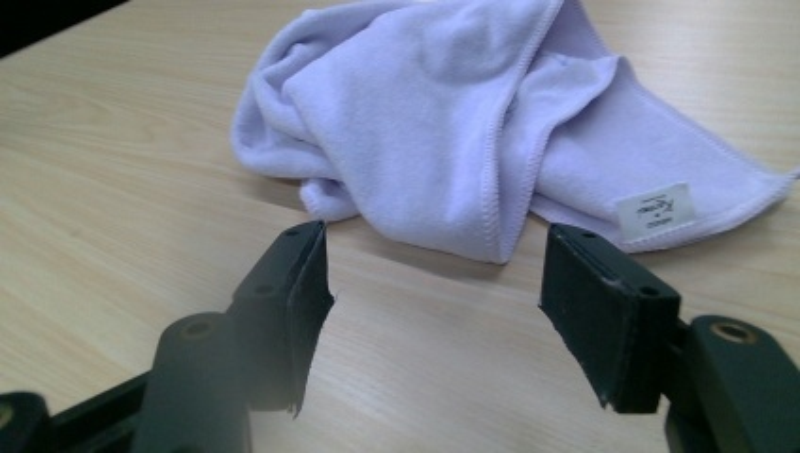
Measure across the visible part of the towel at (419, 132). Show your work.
Real size ~ 25.6 cm
Edge pixels: (233, 132), (710, 132)
Size in the image = 710 - 233 = 477 px
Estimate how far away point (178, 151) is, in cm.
28.8
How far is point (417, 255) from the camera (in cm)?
19.5
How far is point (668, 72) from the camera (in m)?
0.272
